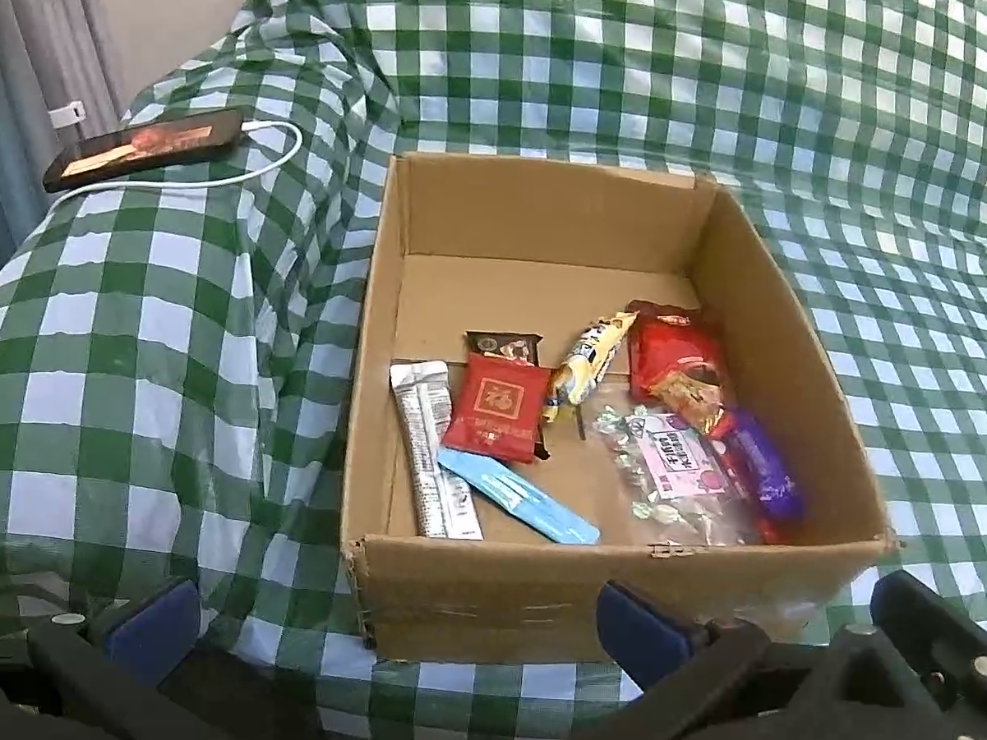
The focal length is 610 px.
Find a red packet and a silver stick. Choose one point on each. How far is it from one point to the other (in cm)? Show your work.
Red packet: pixel (497, 408), depth ≈ 39.0 cm
Silver stick: pixel (431, 453), depth ≈ 38.4 cm
Difference across the image ≈ 5.1 cm
Depth difference = 39.0 − 38.4 = 0.6 cm
Distance = √(difference across the image² + depth difference²) = √(5.1² + 0.6²) = 5.1 cm
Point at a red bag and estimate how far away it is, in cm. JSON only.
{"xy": [678, 371], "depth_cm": 42.3}
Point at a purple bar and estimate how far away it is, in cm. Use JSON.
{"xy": [760, 466], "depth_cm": 34.1}
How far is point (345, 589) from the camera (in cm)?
37.3
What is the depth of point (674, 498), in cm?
34.9
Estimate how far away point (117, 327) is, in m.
0.311
